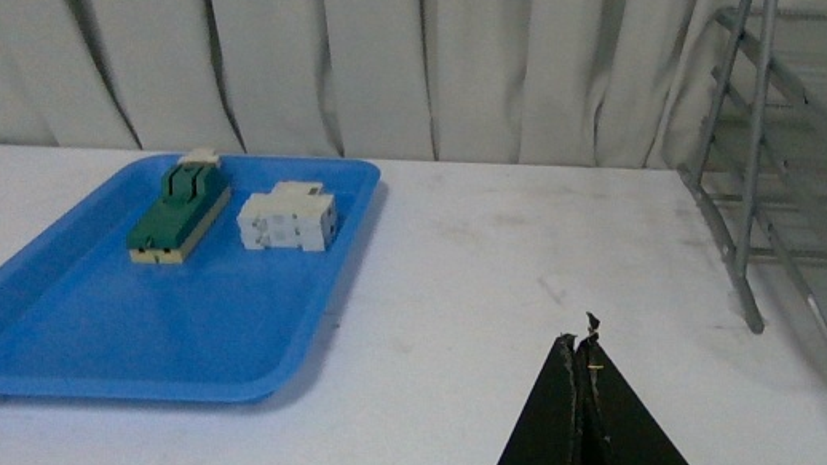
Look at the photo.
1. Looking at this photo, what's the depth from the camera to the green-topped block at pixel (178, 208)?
About 57.1 cm.
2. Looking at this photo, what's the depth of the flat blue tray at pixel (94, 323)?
About 48.8 cm.
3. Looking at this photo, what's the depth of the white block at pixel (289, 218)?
About 55.7 cm.
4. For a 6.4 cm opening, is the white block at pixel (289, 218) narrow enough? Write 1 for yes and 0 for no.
0
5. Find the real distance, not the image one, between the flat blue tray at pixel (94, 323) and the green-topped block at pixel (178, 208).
~12.3 cm
